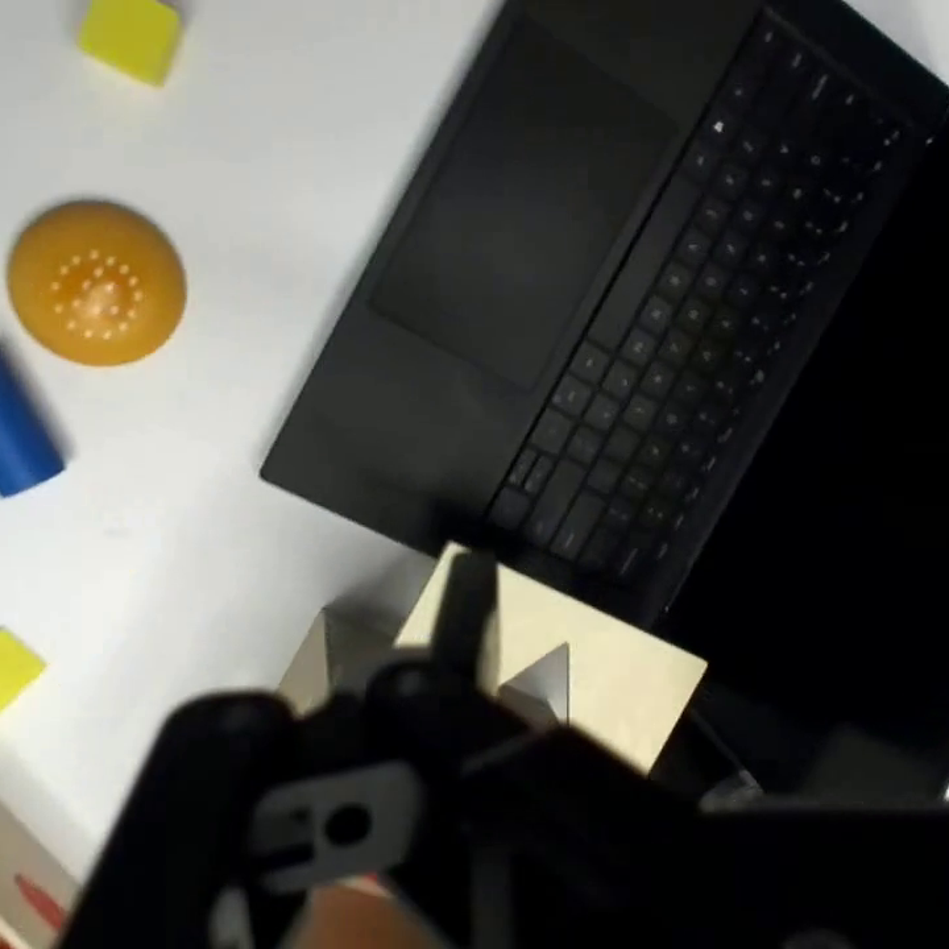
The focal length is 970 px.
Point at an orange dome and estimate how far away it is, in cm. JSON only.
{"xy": [95, 274], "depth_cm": 41.3}
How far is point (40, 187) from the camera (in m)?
0.415
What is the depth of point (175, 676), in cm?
48.3
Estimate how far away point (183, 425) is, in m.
0.455
